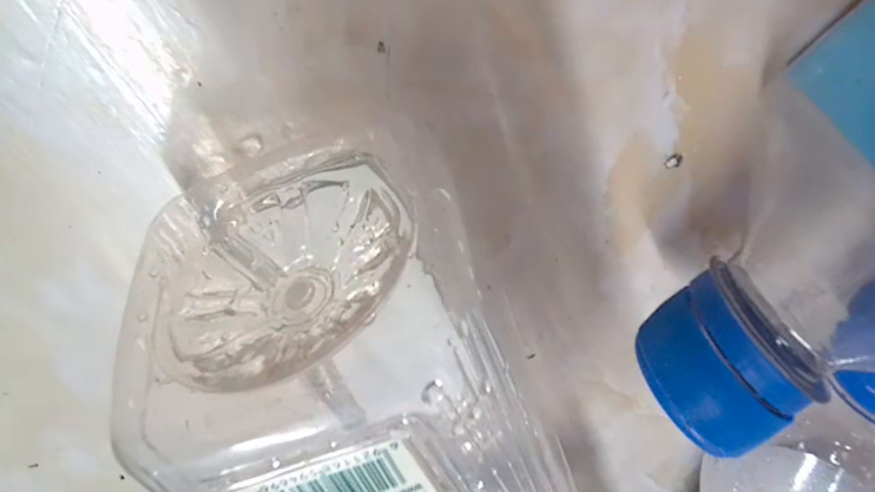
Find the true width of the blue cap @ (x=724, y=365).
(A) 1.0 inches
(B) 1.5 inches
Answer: (A) 1.0 inches
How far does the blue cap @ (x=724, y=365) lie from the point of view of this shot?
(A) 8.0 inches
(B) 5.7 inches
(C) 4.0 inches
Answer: (B) 5.7 inches
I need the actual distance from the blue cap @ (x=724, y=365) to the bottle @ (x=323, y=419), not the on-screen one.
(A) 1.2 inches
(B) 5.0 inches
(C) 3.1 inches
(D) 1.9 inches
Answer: (C) 3.1 inches
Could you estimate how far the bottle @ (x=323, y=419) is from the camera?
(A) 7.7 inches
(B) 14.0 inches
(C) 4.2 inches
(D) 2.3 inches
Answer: (C) 4.2 inches
